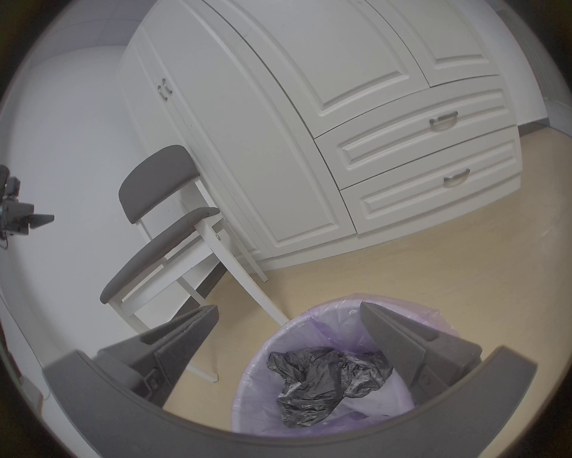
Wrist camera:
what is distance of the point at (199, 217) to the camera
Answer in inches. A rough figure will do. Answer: About 11 in.
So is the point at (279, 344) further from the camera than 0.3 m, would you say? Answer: no
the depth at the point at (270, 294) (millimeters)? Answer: About 658 mm.
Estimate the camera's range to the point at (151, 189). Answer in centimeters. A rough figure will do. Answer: Close to 50 cm.
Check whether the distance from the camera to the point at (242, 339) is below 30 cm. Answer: no
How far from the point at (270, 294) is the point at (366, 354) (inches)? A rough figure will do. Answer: About 21 in apart.
